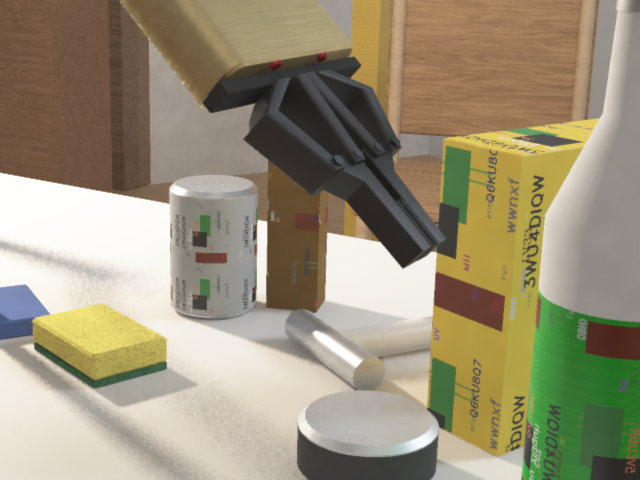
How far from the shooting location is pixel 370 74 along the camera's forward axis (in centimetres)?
285.3

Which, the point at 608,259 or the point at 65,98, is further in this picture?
the point at 65,98

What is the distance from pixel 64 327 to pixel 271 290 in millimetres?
196

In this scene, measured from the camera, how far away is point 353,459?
0.605 m

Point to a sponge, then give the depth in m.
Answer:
[99, 345], 0.765 m

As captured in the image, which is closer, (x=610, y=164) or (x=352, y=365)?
(x=610, y=164)

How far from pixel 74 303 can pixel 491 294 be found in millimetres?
418

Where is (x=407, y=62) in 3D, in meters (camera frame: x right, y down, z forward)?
(0.184, -0.372, 2.243)

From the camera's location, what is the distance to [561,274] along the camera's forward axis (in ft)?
1.619

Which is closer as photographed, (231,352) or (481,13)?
(231,352)

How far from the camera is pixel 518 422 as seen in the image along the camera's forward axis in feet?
2.223

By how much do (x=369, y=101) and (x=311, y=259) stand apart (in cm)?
45.8

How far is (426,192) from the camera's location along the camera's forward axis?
2.025 m

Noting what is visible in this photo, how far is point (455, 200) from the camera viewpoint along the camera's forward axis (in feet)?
2.189

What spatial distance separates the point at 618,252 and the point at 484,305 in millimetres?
194

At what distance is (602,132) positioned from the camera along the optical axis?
487 mm

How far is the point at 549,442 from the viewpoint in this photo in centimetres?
51.4

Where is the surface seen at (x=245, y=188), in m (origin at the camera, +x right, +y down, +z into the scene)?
(-0.061, -0.043, 0.882)
